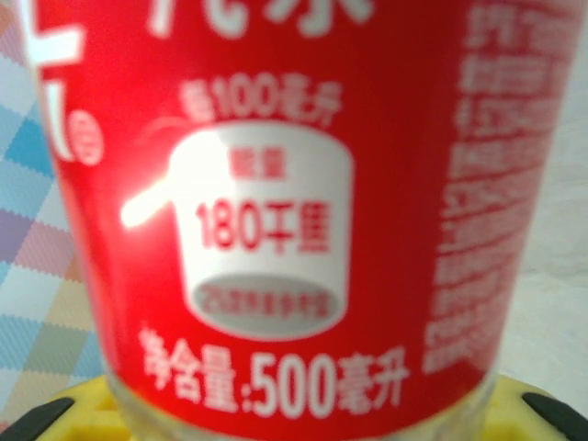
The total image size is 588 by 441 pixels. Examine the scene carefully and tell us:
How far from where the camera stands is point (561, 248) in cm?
29.7

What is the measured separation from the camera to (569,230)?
29.9cm

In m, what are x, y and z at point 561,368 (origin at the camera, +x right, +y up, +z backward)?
(0.203, -0.110, -0.267)

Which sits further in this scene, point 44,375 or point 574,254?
point 44,375

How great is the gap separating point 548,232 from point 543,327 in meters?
0.08

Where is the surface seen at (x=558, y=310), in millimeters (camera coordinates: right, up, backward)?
(212, -70, -282)

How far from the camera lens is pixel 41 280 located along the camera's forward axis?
2.229 ft

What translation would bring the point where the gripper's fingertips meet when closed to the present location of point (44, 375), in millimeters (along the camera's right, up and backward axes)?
(-464, -255, -582)

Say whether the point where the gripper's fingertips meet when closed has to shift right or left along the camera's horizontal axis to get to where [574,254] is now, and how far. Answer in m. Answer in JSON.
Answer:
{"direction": "right", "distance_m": 0.230}

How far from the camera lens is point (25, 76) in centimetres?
67.7

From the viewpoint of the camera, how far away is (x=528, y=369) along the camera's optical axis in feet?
0.92

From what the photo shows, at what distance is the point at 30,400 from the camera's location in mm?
658

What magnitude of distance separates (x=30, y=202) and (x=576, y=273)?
817 millimetres

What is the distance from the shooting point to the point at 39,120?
2.263ft

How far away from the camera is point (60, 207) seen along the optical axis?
70.7cm

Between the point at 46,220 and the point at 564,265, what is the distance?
2.622 feet

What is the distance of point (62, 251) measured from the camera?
0.70 metres

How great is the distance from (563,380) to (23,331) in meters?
0.80

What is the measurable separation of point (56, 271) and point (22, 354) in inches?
6.11

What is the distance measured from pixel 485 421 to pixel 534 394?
12mm

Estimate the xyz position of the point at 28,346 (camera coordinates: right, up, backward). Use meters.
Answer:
(-0.483, -0.231, -0.660)
